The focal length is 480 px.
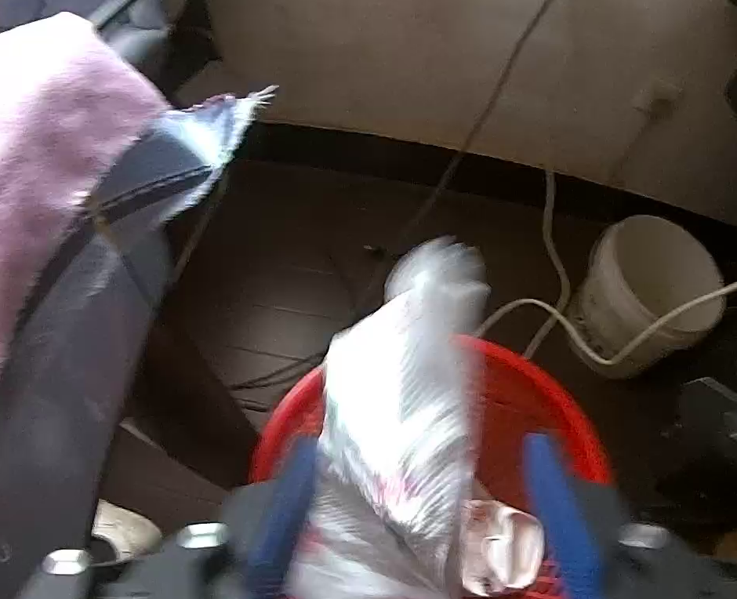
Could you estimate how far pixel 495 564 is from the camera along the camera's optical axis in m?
0.269

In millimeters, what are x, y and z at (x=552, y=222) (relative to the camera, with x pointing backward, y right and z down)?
(-1082, 434, -188)

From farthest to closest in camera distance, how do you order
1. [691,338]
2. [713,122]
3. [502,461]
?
[713,122] → [691,338] → [502,461]

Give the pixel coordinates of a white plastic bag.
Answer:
(401, 446)

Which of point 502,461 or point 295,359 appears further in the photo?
point 295,359

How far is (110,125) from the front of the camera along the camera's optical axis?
0.130m

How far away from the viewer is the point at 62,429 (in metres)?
0.136

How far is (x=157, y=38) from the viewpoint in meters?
0.596

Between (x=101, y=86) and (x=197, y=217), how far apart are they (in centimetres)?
96.1

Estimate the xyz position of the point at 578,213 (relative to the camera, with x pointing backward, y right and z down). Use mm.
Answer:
(-1096, 510, -216)

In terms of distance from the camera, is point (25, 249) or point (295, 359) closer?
point (25, 249)

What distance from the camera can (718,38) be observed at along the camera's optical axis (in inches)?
24.67

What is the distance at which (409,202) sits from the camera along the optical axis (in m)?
1.093

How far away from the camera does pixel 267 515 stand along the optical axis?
0.086m

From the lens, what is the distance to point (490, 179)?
1071 mm

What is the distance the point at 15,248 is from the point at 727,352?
0.783 meters

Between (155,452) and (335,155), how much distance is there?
2.468 ft

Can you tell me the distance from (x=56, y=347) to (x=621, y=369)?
922 millimetres
